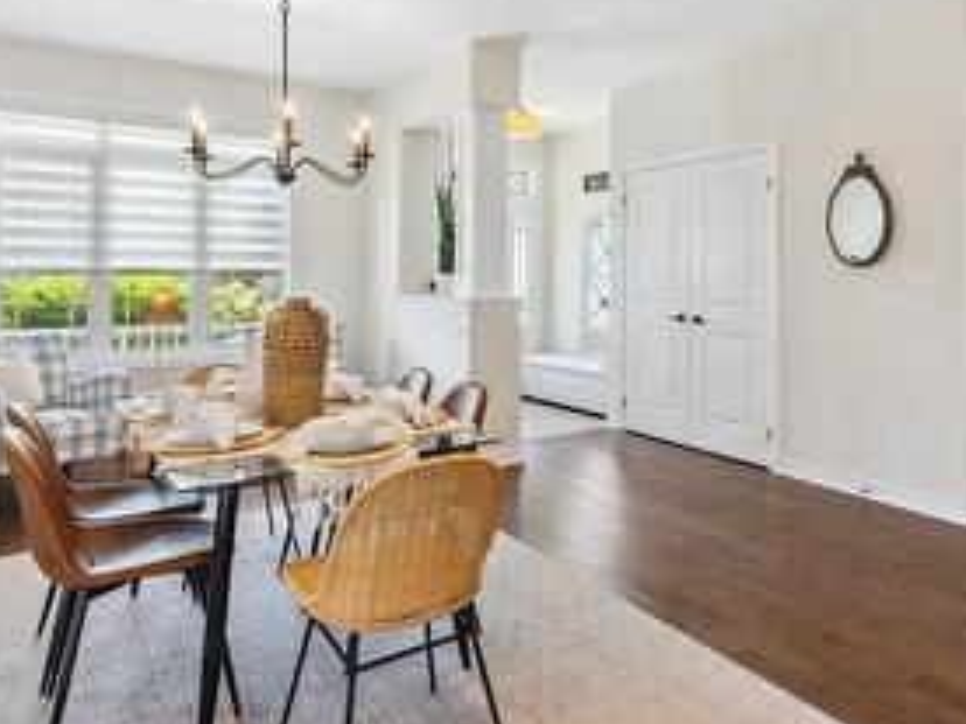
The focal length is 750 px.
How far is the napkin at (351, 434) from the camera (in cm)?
218.6
